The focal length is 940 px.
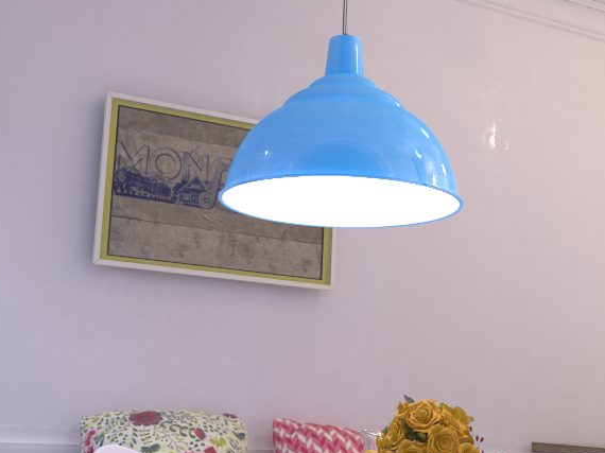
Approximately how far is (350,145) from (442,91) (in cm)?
232

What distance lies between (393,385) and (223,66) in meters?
1.45

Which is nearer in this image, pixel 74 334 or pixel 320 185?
pixel 320 185

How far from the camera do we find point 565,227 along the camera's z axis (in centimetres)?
441

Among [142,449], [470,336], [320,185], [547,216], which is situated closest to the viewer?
[320,185]

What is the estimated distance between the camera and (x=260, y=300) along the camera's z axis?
11.8ft

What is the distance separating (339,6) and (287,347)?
145 centimetres

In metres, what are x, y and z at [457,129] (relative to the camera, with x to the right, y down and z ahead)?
(0.68, -0.42, 4.19)

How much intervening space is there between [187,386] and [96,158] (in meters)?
0.89

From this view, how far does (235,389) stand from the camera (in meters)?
3.50

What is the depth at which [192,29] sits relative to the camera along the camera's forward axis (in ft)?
11.9

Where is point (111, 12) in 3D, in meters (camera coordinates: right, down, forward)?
(-0.71, -0.80, 3.49)

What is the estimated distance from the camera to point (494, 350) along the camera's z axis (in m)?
4.11

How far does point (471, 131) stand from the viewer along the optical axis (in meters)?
4.23

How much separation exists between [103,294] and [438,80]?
180cm

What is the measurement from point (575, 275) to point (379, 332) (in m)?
1.12

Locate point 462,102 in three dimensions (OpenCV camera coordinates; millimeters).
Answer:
(706, -550, 4230)

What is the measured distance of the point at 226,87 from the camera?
12.0 ft

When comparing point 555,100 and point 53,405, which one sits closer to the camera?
point 53,405

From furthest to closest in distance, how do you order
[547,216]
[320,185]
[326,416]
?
[547,216], [326,416], [320,185]

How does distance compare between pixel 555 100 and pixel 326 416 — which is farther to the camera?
pixel 555 100

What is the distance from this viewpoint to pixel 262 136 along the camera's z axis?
206 cm

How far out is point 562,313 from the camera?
4330 mm
